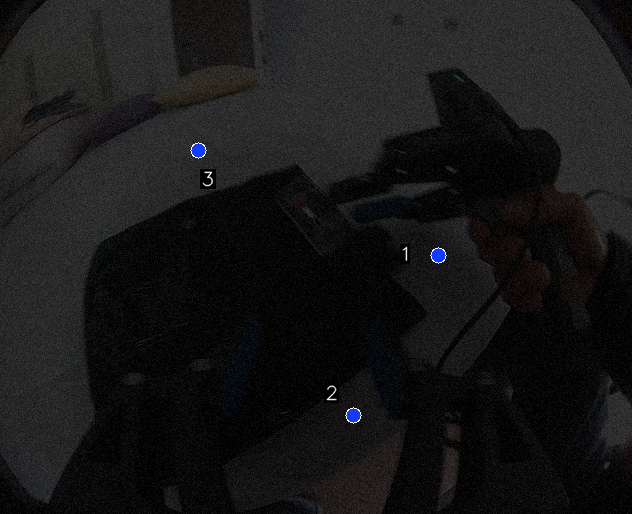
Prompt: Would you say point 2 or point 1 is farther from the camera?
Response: Point 1.

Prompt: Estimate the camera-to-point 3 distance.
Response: 31.3 centimetres.

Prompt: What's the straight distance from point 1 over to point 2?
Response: 12.7 centimetres.

